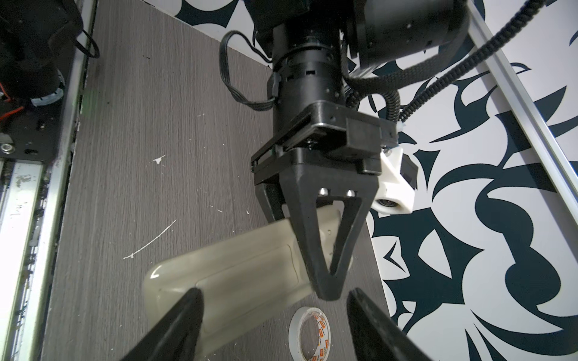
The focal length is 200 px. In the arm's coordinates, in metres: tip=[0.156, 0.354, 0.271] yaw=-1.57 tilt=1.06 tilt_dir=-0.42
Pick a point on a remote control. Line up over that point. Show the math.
Remote control: pixel (234, 281)
Spot straight below the gripper: (252, 297)
Offset right in the image ≈ -0.011 m
Offset up in the image ≈ 0.007 m
Image right, in the arm's axes = (cos(yaw), sin(yaw)) = (cos(-1.57), sin(-1.57)) = (0.001, -1.000)
Image up, in the arm's axes = (-sin(yaw), cos(yaw)) = (1.000, 0.001)
Move = offset right * image right + offset up * image up = -0.011 * (0.001, -1.000) + 0.007 * (1.000, 0.001) = (0.007, 0.011) m
New position = tip + move = (0.156, 0.354) + (0.007, 0.011) = (0.163, 0.365) m
Distance to move = sqrt(0.007^2 + 0.011^2) = 0.013 m
Lined up before moving (within 0.02 m)? 0.013 < 0.02, so yes
